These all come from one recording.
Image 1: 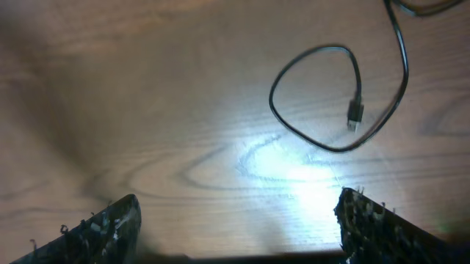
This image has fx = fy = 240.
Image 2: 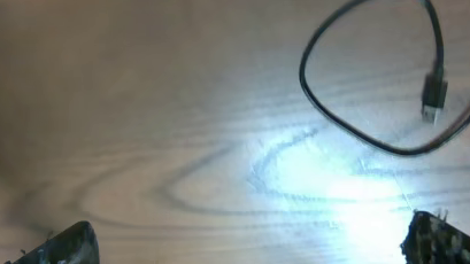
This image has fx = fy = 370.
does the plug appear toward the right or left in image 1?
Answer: Right
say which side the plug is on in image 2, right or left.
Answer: Right
